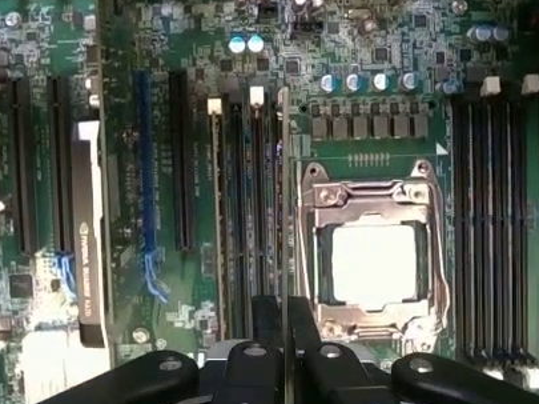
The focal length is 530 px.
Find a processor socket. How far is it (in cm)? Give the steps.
Position in the image: (370, 252)
Edges: (371, 181), (375, 339)
Span in pixels = sqrt((375 - 371)**2 + (339 - 181)**2) = 158 px
True span ~ 8.2 cm
Depth = focal length * true span / span in pixels = 530 * 8.2 / 158 = 27.5 cm
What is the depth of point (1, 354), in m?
0.272
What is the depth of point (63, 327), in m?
0.271
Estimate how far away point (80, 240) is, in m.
0.202
